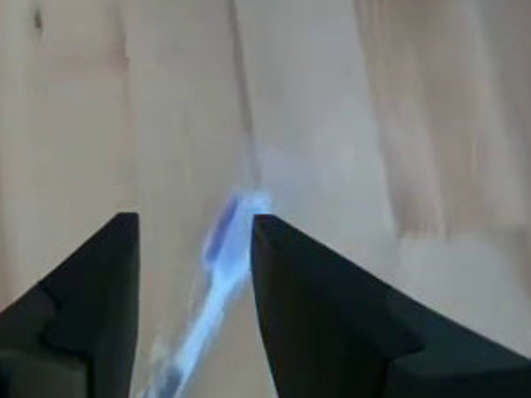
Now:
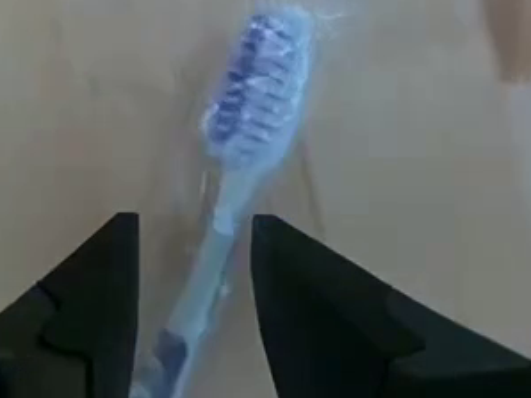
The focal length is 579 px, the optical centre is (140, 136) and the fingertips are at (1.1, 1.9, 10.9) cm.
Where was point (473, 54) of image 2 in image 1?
[379, 220]
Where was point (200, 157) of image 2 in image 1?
[199, 270]
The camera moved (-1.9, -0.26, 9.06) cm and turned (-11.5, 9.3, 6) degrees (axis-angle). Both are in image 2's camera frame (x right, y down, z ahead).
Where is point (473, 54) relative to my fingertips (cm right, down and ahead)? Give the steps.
Match in image 1: (379, 220)
Lens distortion: small
Without the rotation = (379, 220) rotated by (11.5, -9.3, -6) degrees = (275, 83)
Disparity in x = 275 - 473 = -198 px
Pixels from centre = 275 - 140 = 135 px
Depth = (focal length · move right - pixels from centre · move ahead) / disparity = (579 · (-1.9) - 135 · 9.06) / (-198) = (-1100.1 - 1223.1) / (-198) = -2323.2 / (-198) = 11.7 cm
Right of the camera = (x - centre x) · depth / focal length = (473 - 140) · 11.7 / 579 = 6.7 cm
Down from the camera = (y - centre y) · depth / focal length = (54 - 136) · 11.7 / 579 = -1.7 cm
From the fingertips = (right, down, depth) - fingertips = (6.7, -1.7, 11.7) - (1.1, 1.9, 10.9) = (5.6, -3.6, 0.8) cm
Between the fingers? no
